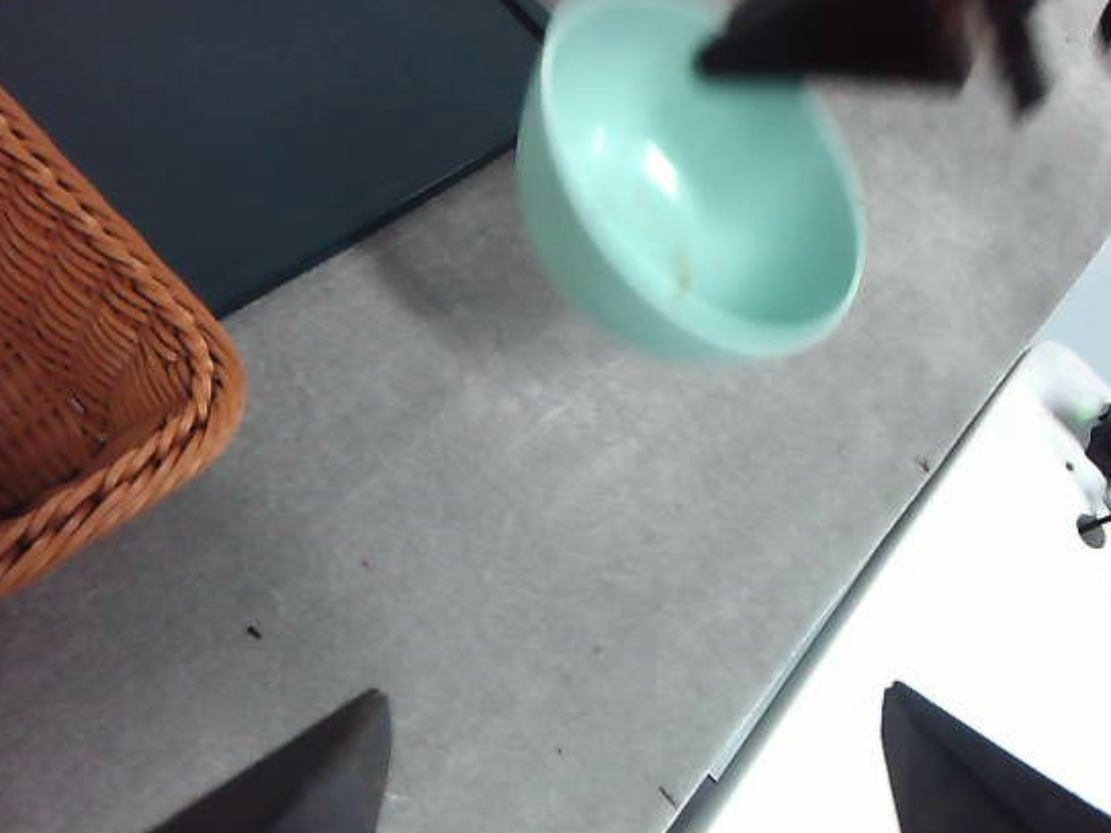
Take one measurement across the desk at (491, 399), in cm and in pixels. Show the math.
Real span ≈ 25.1 cm
Edges: (315, 268), (803, 633)
Span in the image = sqrt((803 - 315)^2 + (633 - 268)^2) = 609 px
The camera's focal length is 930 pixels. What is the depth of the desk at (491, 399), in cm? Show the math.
Distance from the camera = focal length * real span / span in the image = 930 * 25.1 / 609 = 38.3 cm
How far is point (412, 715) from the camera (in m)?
0.322
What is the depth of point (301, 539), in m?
0.328
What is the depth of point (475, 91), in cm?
43.2
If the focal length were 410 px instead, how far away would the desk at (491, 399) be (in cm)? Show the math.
Distance from the camera = focal length * real span / span in the image = 410 * 25.1 / 609 = 16.9 cm
